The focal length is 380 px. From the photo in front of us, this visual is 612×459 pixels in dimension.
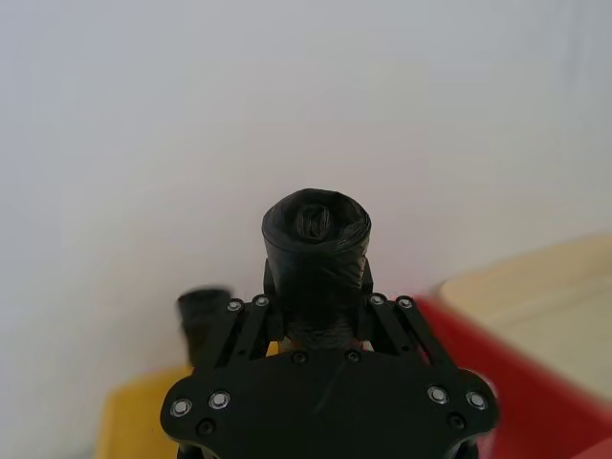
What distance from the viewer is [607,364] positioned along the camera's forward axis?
0.446 m

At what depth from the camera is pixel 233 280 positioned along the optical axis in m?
0.371

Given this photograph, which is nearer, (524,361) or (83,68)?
(83,68)

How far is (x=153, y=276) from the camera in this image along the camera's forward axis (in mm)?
342

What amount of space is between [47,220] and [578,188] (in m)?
0.677

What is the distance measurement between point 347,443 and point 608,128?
671mm

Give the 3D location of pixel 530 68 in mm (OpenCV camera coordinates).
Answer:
(280, -202, 463)

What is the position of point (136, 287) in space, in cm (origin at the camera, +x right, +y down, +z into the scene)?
(-15.3, 5.1, 34.0)

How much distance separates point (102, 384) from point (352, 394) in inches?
14.01

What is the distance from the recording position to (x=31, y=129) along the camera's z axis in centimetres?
28.3

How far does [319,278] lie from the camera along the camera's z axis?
146mm

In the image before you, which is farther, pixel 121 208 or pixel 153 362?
pixel 153 362

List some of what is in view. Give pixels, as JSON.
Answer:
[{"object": "garbage bag", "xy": [316, 239]}]

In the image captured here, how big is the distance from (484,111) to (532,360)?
0.286m

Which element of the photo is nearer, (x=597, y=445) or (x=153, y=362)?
(x=597, y=445)

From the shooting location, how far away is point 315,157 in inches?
15.00

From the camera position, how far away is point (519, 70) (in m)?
0.457

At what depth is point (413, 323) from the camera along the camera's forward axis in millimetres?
150
